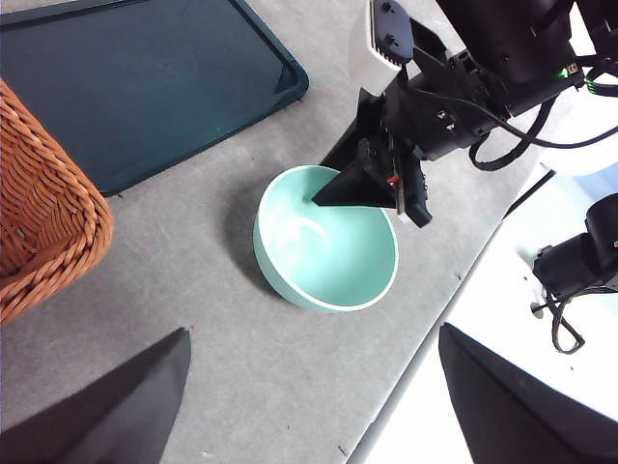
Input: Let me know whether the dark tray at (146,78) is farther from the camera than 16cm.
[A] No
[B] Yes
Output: [B] Yes
